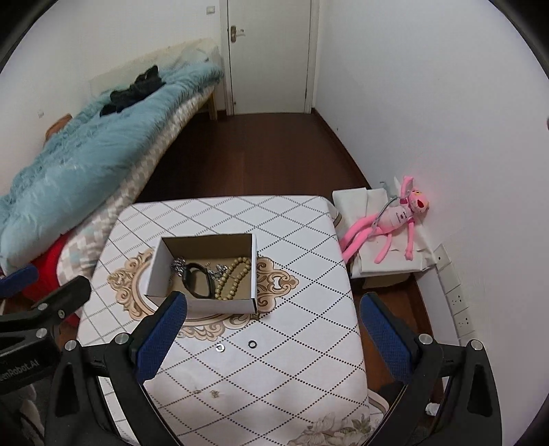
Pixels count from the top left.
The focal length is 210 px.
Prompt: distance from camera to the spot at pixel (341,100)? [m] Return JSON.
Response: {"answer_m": 1.33}

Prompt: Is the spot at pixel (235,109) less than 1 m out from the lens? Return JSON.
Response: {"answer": false}

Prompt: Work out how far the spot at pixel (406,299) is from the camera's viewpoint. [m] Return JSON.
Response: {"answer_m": 0.78}

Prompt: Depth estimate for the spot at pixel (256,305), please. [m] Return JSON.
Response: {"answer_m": 0.31}

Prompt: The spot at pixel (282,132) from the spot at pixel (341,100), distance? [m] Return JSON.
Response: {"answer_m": 0.61}

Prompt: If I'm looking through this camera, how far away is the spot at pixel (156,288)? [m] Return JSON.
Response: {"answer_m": 0.31}

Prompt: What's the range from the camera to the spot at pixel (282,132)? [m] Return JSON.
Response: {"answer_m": 1.74}

